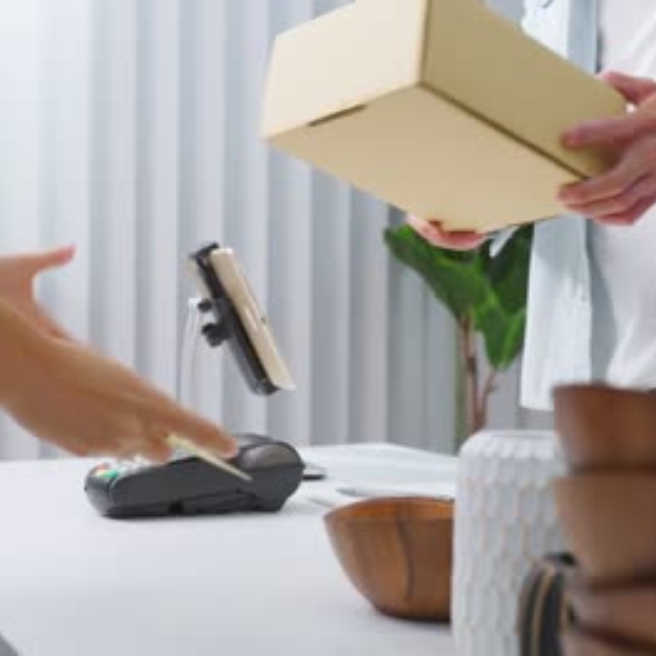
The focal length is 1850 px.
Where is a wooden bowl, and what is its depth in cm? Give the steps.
Position in the image: (398, 555)
Edge pixels: (344, 508), (451, 605)
Size in the image = √((451 − 344)² + (605 − 508)²) = 144 px
Actual size ≈ 12.2 cm
Distance from the camera = focal length × actual size / size in the image = 1850 × 12.2 / 144 = 156.7 cm
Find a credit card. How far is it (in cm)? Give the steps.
Position in the image: (207, 455)
Edge pixels: (170, 438), (252, 478)
Size in the image = √((252 − 170)² + (478 − 438)²) = 91 px
Actual size ≈ 6.9 cm
Distance from the camera = focal length × actual size / size in the image = 1850 × 6.9 / 91 = 140.3 cm
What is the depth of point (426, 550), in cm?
154.8
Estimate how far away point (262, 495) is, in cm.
223.1
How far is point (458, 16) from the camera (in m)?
1.706
